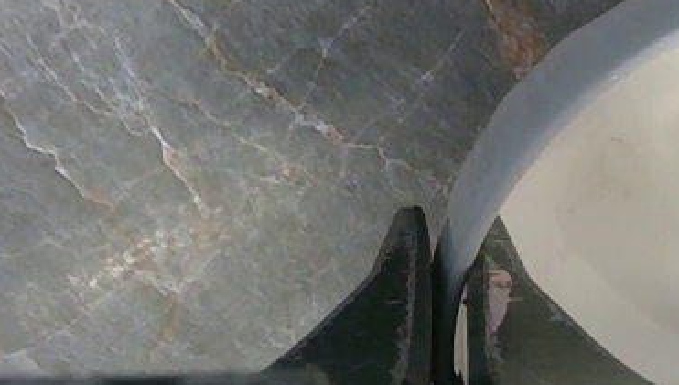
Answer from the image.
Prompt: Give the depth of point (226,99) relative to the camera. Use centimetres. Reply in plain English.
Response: Point (226,99) sits 18.0 centimetres from the camera.

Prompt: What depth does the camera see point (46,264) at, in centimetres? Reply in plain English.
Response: The range from the camera to point (46,264) is 19.3 centimetres.

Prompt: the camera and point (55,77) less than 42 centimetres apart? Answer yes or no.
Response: yes

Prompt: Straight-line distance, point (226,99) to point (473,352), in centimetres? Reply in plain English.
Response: Measured point to point, point (226,99) and point (473,352) are 11.0 centimetres apart.

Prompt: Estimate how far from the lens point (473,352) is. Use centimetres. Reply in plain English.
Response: Point (473,352) sits 8.5 centimetres from the camera.

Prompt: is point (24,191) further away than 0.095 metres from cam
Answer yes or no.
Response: yes

